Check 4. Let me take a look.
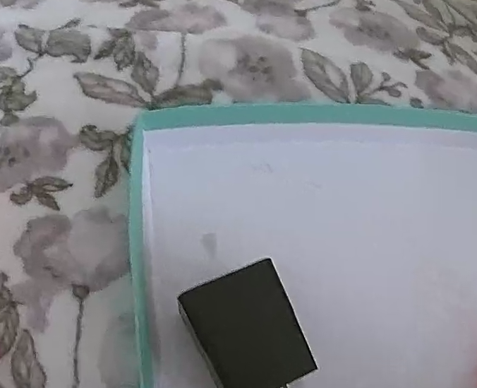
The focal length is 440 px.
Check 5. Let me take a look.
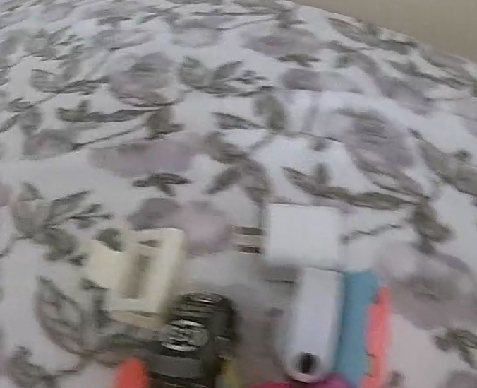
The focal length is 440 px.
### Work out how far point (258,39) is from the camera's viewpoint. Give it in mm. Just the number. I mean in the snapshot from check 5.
412

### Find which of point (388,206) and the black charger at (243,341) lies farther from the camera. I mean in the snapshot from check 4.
point (388,206)

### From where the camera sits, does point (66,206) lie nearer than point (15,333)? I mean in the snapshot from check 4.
no

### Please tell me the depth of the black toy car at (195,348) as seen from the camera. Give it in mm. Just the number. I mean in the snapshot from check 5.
173

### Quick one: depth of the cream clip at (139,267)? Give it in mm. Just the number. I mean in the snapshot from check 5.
226

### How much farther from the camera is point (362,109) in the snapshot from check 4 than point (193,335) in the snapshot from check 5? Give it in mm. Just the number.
56

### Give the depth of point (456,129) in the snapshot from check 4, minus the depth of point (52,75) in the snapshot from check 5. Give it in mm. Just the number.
-139

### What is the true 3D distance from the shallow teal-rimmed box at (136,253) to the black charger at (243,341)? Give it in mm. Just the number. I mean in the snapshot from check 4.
58

